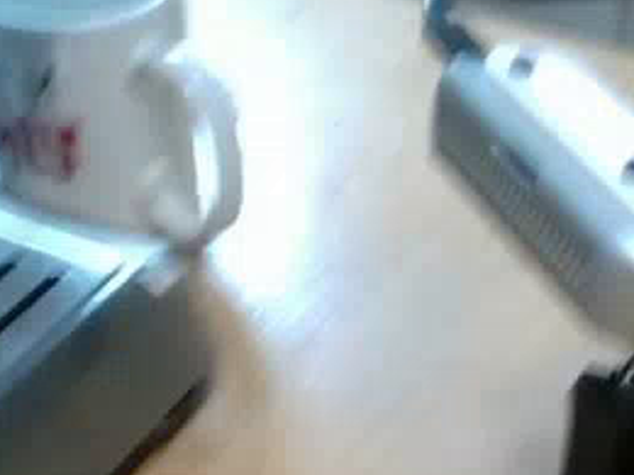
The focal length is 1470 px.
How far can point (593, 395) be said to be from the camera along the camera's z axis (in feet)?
1.17

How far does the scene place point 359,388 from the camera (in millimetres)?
501

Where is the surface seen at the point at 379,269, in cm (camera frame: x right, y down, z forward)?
(2.3, 1.2, 55.8)

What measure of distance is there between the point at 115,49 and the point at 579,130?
23.8cm

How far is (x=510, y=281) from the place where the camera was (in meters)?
0.55

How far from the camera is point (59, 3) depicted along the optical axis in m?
0.58

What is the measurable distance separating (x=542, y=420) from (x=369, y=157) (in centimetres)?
17.4

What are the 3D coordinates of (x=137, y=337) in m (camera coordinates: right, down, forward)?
(-0.054, 0.030, 0.450)

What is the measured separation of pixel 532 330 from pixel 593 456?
0.17m

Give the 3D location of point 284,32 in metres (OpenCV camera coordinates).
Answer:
(-0.015, -0.096, 0.714)

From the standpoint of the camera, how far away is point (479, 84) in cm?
34.4

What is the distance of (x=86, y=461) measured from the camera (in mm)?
435

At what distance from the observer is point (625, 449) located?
35.0 centimetres

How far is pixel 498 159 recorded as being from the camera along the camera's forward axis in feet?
1.10

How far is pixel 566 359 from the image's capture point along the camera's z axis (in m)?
0.51

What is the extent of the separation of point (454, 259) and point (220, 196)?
0.312ft

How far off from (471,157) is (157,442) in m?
0.18

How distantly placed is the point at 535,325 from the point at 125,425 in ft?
0.53
